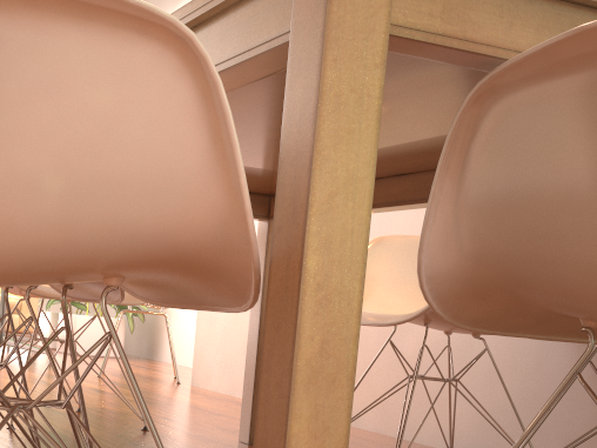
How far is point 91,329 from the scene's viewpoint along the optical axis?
7788 millimetres

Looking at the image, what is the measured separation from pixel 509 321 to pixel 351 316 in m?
0.42

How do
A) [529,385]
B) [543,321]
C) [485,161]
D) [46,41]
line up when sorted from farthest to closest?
[529,385] → [543,321] → [485,161] → [46,41]

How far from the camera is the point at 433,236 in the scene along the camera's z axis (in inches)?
52.6

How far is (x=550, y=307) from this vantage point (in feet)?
4.37

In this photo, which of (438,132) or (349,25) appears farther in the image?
(438,132)

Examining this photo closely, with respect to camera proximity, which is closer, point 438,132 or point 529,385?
point 438,132

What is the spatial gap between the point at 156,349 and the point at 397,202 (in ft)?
18.7

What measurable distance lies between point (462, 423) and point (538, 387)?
1.26 ft

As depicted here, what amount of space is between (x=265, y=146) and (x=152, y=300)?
91cm

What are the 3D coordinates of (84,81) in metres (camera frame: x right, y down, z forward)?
(-0.22, -0.14, 1.07)

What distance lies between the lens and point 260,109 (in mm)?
1987

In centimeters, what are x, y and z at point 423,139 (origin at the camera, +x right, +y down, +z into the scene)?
(25, -16, 218)

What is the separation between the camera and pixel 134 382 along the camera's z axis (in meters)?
1.22

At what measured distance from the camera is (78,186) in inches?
43.0

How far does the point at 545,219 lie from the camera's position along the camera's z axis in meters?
1.23

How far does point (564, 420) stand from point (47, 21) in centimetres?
247

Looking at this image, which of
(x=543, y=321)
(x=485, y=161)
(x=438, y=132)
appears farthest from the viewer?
(x=438, y=132)

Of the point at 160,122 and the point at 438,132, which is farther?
the point at 438,132

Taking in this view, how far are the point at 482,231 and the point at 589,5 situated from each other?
273 mm

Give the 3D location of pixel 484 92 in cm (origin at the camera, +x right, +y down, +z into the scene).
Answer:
(21, -15, 126)

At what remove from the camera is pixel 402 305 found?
10.8 feet

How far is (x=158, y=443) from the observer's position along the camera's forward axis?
1.21 m
